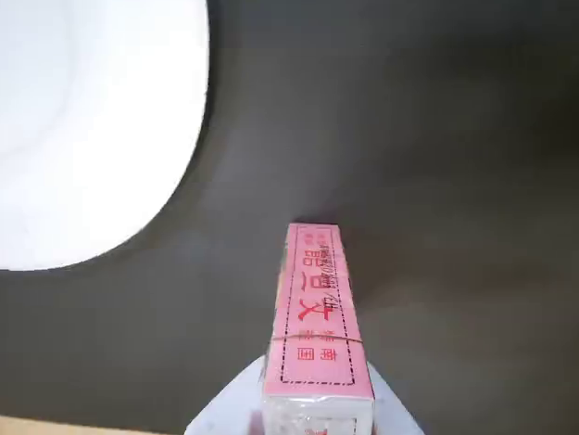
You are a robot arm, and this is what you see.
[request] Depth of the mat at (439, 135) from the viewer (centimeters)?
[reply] The depth is 16.2 cm.
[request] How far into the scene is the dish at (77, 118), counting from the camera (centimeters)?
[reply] 16.5 cm, roughly.
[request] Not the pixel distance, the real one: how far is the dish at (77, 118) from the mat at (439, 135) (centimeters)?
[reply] Just about 12.8 cm.
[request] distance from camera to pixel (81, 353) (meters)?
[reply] Estimated at 0.237 m.
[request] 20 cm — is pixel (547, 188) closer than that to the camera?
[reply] yes
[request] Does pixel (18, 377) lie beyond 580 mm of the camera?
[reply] no
